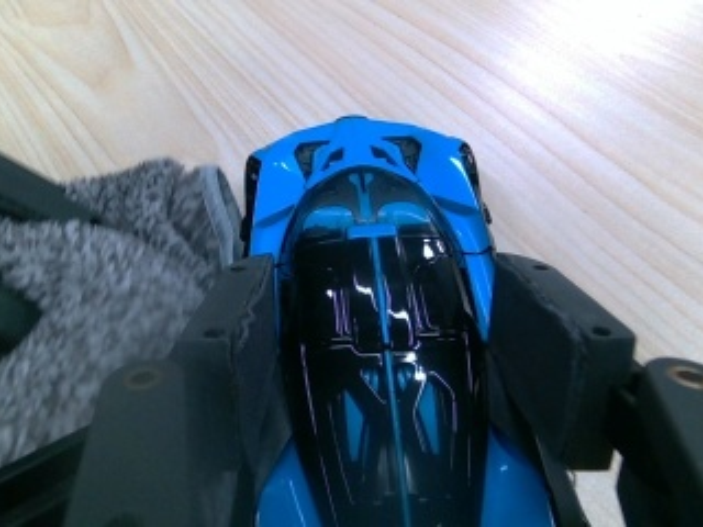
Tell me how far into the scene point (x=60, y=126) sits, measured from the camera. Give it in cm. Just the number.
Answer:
18.6
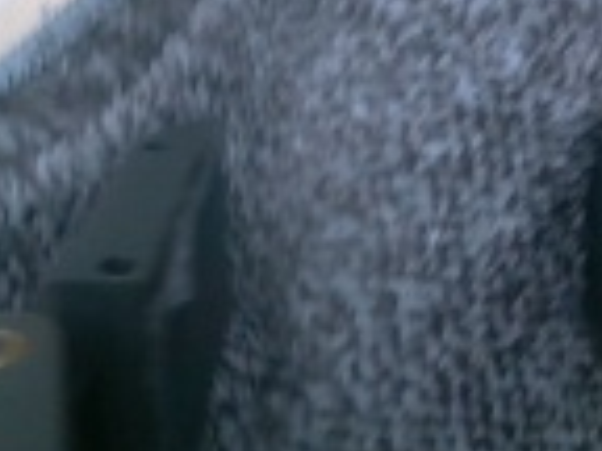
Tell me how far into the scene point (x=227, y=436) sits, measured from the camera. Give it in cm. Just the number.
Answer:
9.9
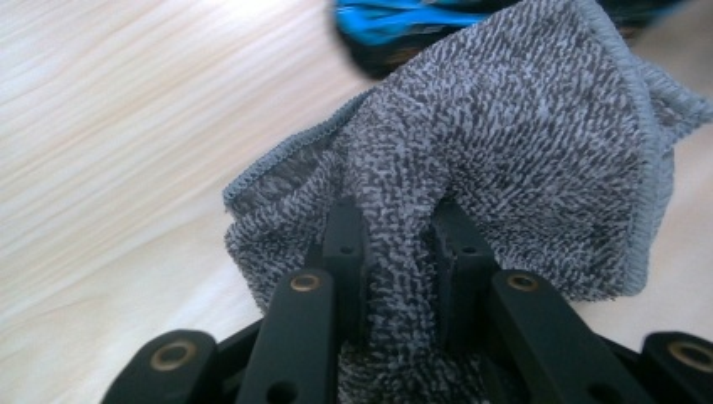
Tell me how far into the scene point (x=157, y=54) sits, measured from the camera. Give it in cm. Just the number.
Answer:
17.6
